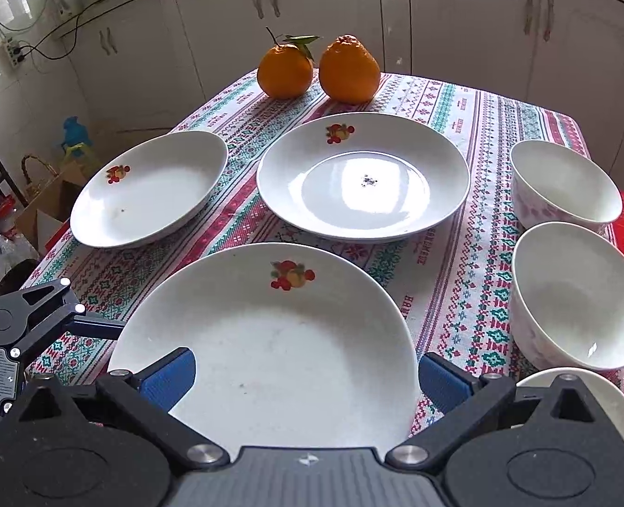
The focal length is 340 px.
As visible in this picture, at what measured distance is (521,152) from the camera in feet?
0.84

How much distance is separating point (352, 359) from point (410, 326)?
0.05m

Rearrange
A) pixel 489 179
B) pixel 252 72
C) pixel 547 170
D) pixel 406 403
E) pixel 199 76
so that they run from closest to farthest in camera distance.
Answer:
pixel 406 403 < pixel 547 170 < pixel 489 179 < pixel 252 72 < pixel 199 76

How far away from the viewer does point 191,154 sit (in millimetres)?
358

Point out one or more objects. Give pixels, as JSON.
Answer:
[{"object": "patterned tablecloth", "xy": [460, 149]}, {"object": "basket", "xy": [40, 177]}]

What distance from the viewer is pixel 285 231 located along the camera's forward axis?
28.4 centimetres

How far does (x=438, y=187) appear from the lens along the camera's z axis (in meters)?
0.29

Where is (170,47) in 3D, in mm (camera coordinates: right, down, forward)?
(-567, -844, 1149)

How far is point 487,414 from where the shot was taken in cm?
6.7

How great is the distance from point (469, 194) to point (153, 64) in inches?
57.85

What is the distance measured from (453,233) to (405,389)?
5.91 inches

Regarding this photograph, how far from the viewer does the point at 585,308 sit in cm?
18.8

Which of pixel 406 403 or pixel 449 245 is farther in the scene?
pixel 449 245

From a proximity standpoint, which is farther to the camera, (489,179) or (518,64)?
(518,64)

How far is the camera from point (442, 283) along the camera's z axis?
23.5cm

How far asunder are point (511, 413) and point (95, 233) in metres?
0.35

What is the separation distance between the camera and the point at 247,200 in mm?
319

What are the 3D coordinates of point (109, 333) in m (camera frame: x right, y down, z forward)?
(-0.142, 0.054, 0.210)
